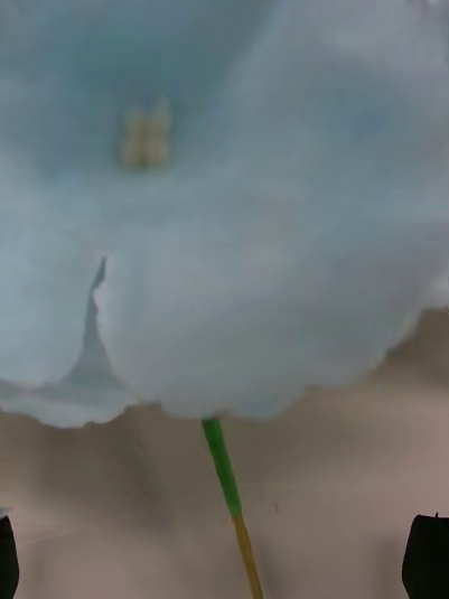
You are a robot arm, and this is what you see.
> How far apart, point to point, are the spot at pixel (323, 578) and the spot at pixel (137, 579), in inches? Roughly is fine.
2 in
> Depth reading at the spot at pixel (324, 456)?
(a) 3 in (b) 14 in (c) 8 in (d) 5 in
d
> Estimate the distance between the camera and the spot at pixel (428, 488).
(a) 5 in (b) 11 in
a
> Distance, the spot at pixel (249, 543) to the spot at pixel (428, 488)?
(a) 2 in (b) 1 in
a
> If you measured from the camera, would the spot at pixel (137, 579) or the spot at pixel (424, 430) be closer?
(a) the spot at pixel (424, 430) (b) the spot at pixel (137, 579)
b
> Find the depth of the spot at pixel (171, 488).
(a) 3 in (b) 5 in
b
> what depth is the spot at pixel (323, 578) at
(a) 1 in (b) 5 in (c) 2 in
b
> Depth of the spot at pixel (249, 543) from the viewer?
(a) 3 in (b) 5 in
b
